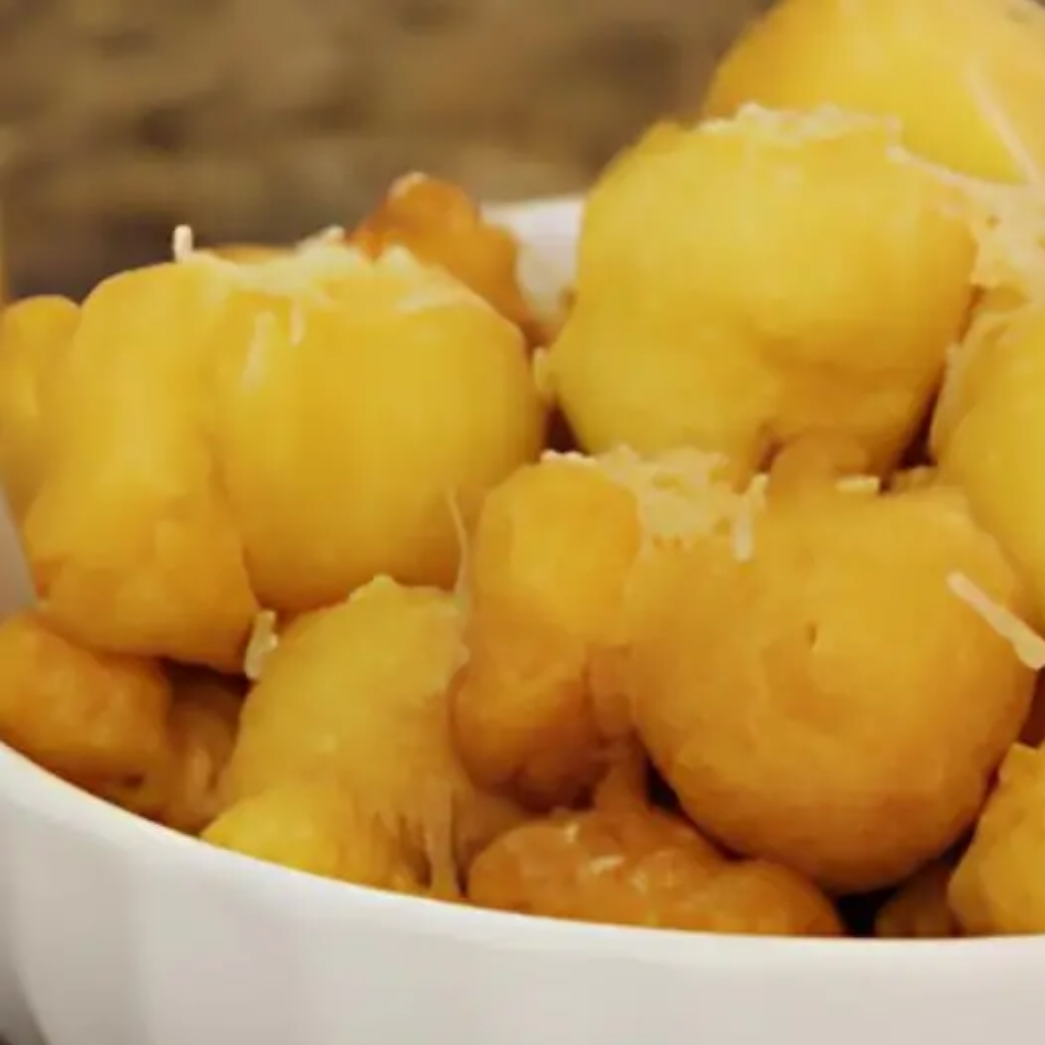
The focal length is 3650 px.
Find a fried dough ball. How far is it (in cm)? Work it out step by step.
Pixel: (267, 444)
Edge pixels: (28, 551), (517, 332)
Span in pixels = √((517 − 28)² + (551 − 332)²) = 536 px
True span ≈ 5.5 cm
Distance from the camera = focal length × true span ÷ span in pixels = 3650 × 5.5 ÷ 536 = 37.5 cm
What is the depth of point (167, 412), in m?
0.37
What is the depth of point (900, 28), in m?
0.41
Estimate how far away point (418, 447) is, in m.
0.38
